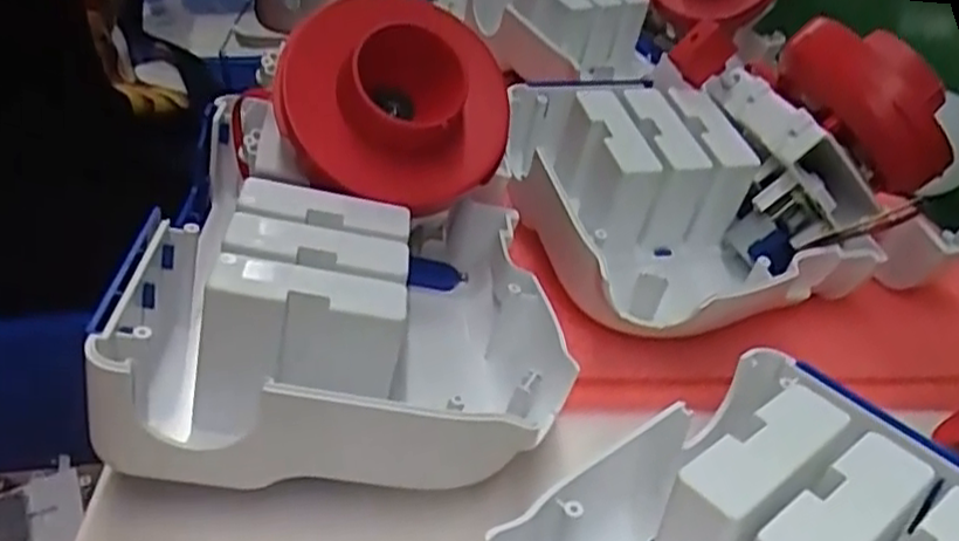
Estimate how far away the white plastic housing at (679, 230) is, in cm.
36.4
